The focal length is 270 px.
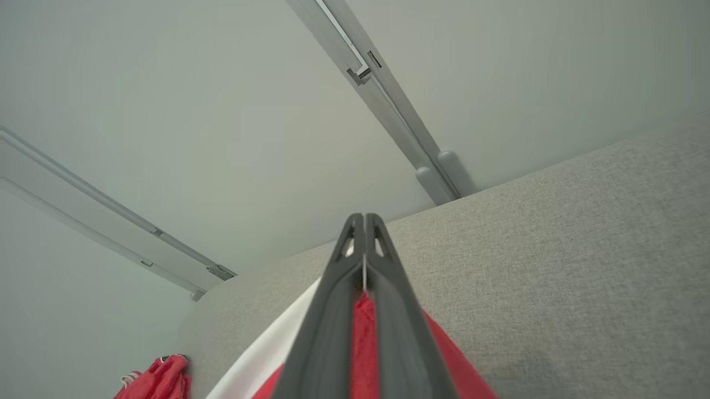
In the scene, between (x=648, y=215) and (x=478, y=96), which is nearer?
(x=648, y=215)

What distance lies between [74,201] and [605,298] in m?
1.192

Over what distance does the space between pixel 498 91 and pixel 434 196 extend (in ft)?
0.804

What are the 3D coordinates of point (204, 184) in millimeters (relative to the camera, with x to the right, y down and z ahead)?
(-410, -36, 745)

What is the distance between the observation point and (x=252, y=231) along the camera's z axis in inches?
34.06

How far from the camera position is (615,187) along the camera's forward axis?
0.650 ft

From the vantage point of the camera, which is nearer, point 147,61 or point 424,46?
point 424,46

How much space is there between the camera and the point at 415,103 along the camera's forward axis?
1.683ft

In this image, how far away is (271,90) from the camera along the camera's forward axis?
0.530m

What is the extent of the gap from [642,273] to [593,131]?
45.6cm

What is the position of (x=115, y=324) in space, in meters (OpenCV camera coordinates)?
(-0.747, 0.397, 0.828)

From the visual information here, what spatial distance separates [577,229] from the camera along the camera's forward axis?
19.5cm

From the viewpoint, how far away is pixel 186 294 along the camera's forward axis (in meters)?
1.001

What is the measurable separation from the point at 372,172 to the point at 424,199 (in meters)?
0.145

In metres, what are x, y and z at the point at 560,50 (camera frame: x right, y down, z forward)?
(0.318, -0.229, 0.413)

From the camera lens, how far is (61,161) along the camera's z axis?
0.771 m

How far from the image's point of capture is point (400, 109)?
525mm

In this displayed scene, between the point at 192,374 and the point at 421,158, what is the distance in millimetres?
552

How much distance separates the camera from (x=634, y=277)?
15.6 cm

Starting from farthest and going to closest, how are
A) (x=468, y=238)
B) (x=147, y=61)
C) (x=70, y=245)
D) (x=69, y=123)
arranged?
(x=70, y=245)
(x=69, y=123)
(x=147, y=61)
(x=468, y=238)

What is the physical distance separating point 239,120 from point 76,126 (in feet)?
1.531

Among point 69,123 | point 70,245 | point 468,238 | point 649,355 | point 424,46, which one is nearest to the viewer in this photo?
point 649,355

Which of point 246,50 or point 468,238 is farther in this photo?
point 246,50
